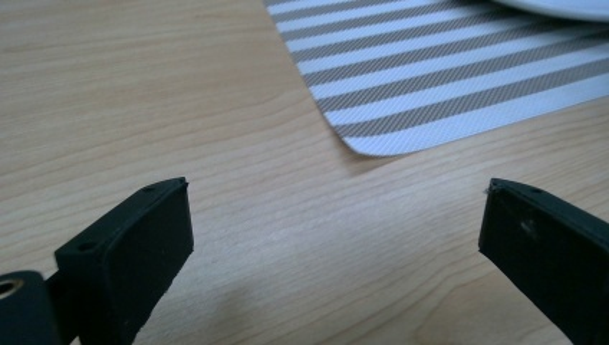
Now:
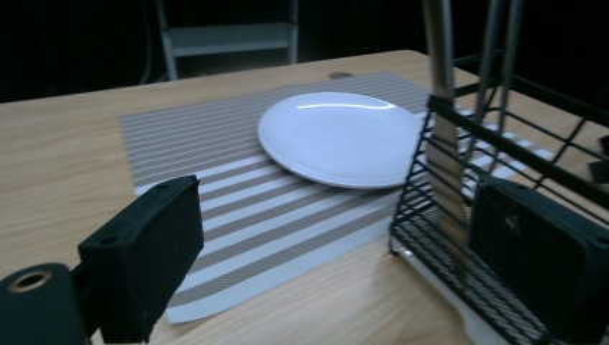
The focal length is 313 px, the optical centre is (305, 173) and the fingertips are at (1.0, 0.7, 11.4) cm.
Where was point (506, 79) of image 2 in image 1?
out of view
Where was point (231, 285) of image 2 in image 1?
[426, 122]
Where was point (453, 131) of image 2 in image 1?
out of view
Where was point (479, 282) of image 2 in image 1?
out of view
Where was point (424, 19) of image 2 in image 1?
out of view
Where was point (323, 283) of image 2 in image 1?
[547, 138]
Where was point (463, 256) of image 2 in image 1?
out of view
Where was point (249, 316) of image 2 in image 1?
[450, 163]
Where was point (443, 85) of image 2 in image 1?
out of view
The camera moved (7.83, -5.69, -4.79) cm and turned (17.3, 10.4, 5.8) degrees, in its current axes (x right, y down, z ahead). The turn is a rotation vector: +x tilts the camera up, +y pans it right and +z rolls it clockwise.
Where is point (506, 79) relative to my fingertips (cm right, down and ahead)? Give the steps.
Match in image 1: out of view, so can't triangulate
Estimated depth ≈ 19.0 cm
Right of the camera = (x - centre x) * depth / focal length = (506 - 305) * 19.0 / 313 = 12.2 cm
Down from the camera = (y - centre y) * depth / focal length = (79 - 173) * 19.0 / 313 = -5.7 cm
From the fingertips = (right, down, depth) - fingertips = (12.2, -5.7, 19.0) - (1.0, 0.7, 11.4) = (11.2, -6.4, 7.6) cm
Between the fingers? no
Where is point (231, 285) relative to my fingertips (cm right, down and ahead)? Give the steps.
Match in image 1: (426, 122)
Lens distortion: small
Corrected for the turn = (426, 122) rotated by (-17.3, -10.4, -5.8) degrees = (363, 209)
Parallax in x = 363 - 231 = 132 px
Pixels from centre = 363 - 305 = 58 px
Depth = (focal length * move right - pixels from centre * move ahead) / parallax = (313 * 7.83 - 58 * (-4.79)) / 132 = (2450.79 - (-277.82)) / 132 = 2728.61 / 132 = 20.7 cm
Right of the camera = (x - centre x) * depth / focal length = (231 - 305) * 20.7 / 313 = -4.9 cm
Down from the camera = (y - centre y) * depth / focal length = (285 - 173) * 20.7 / 313 = 7.4 cm
From the fingertips = (right, down, depth) - fingertips = (-4.9, 7.4, 20.7) - (1.0, 0.7, 11.4) = (-5.9, 6.7, 9.3) cm
Between the fingers? no
